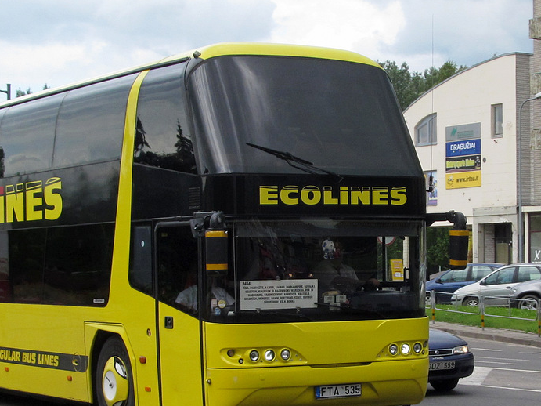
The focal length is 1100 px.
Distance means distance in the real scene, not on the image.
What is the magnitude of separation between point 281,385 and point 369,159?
2.39 metres

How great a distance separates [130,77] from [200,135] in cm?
195

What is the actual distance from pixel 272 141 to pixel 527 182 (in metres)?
54.2

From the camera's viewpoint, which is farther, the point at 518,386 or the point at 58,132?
the point at 518,386

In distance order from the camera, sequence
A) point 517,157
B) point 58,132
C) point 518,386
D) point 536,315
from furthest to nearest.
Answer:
1. point 517,157
2. point 536,315
3. point 518,386
4. point 58,132

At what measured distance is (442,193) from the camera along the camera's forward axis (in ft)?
220

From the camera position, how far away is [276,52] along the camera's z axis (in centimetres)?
1098

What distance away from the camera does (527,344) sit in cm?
2786

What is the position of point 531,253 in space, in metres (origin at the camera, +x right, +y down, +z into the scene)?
(14.41, 2.78, 61.84)

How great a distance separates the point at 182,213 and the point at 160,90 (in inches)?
55.6

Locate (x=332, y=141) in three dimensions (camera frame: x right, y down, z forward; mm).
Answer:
(599, -597, 10721)

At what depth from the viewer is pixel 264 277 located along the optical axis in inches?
401

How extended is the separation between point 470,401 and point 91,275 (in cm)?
574

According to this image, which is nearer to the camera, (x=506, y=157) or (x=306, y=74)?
(x=306, y=74)

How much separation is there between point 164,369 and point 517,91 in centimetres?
5427

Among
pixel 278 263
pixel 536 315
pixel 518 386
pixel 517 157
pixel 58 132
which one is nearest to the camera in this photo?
pixel 278 263

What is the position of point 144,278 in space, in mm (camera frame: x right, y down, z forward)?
(-1278, 768, 11102)

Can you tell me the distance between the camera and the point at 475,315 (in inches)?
1244

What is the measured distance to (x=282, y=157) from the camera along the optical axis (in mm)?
10338

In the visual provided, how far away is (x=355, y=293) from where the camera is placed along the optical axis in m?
10.7

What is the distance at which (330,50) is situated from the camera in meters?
11.4

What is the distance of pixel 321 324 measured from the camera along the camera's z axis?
10.4 m
